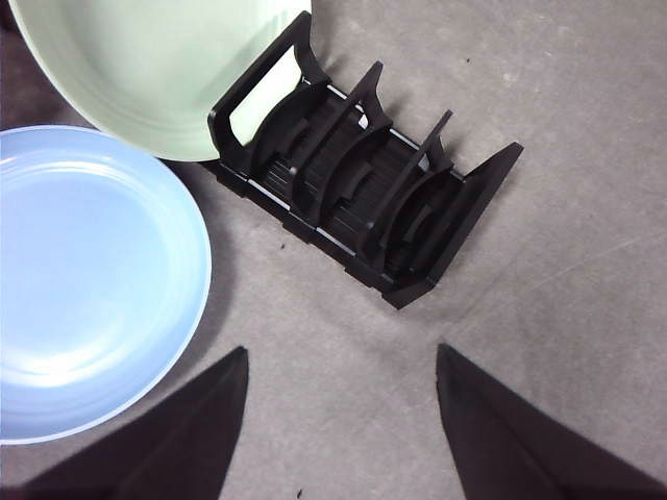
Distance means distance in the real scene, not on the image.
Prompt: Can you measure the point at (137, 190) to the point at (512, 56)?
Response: It comes to 34.5 cm.

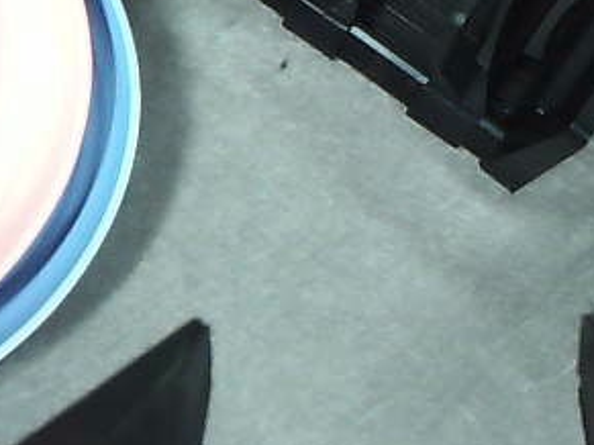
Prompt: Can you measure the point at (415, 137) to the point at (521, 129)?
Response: It comes to 4.3 cm.

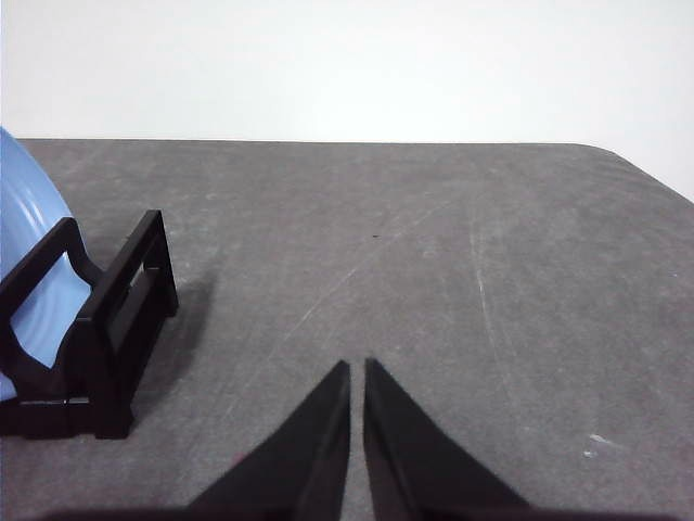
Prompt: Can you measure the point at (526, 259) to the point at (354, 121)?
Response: It comes to 36.5 cm.

